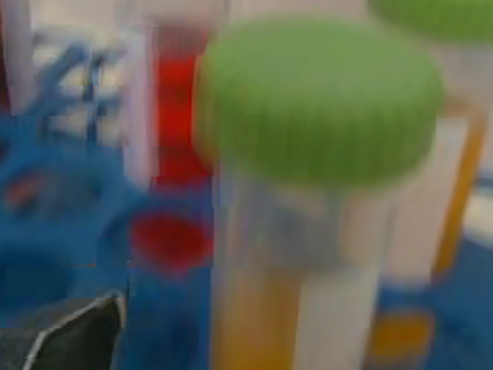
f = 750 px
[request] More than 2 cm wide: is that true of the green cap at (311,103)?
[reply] Yes.
